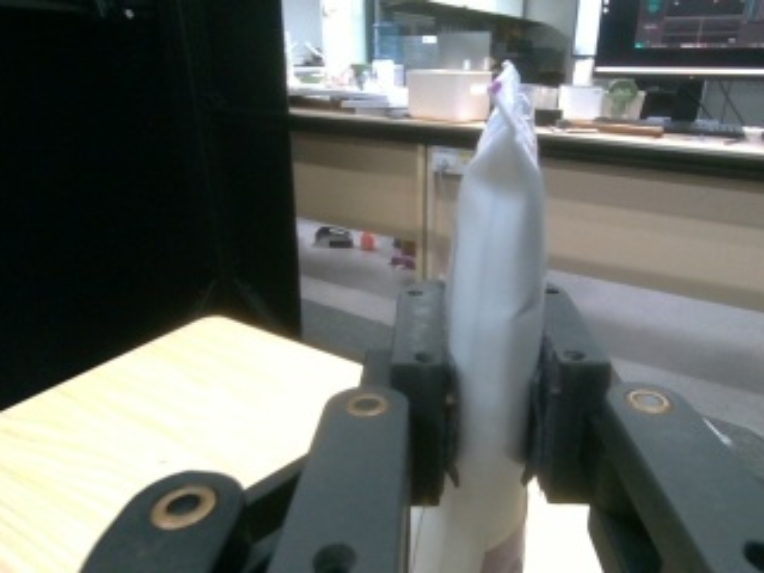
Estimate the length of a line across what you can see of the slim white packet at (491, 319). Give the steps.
Physical size ≈ 1.4 cm
Endpoints: (447, 316), (540, 324)
Apparent size = √((540 − 447)² + (324 − 316)²) = 93 px
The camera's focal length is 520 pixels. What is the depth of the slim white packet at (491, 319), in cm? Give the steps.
Depth = focal length × physical size ÷ apparent size = 520 × 1.4 ÷ 93 = 7.8 cm
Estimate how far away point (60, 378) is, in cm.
123.8
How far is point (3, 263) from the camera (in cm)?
108.3
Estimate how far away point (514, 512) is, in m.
0.087
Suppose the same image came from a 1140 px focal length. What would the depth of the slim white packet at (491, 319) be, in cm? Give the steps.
Depth = focal length × physical size ÷ apparent size = 1140 × 1.4 ÷ 93 = 17.2 cm
